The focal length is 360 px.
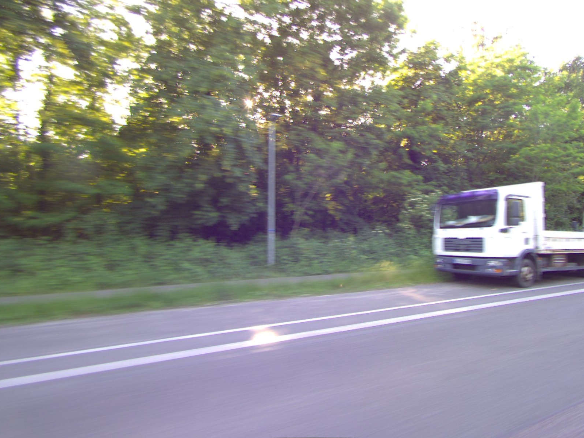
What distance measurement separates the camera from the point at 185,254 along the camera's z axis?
12.0m

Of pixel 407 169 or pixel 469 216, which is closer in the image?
pixel 469 216

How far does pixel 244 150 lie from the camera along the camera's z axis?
40.7 ft

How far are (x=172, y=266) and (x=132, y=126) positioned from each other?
601cm

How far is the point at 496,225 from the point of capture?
352 inches

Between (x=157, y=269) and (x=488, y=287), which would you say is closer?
(x=488, y=287)

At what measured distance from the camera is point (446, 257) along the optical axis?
33.0ft

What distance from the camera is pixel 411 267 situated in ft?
35.1

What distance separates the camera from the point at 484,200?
10.6 m

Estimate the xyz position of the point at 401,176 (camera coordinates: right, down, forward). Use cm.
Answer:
(556, -208, 1785)

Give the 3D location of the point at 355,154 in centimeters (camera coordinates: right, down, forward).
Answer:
(269, -261, 1493)

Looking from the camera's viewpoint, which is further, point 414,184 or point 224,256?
point 414,184

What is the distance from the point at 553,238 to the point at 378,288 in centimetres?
557

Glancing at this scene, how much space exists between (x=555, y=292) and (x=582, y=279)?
3.10 metres

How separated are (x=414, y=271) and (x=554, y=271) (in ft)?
18.4

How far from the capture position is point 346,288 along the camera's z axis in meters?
9.00

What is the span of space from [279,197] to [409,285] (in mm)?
10065

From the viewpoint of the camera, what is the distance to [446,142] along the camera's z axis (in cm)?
2215

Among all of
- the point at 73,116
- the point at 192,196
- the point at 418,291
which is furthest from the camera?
the point at 192,196

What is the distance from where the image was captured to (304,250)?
43.8 ft

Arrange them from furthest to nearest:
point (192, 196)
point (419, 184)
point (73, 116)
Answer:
1. point (419, 184)
2. point (192, 196)
3. point (73, 116)

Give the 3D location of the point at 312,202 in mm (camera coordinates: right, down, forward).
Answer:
(916, -682, 15700)

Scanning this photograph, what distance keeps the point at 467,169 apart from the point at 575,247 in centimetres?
1566
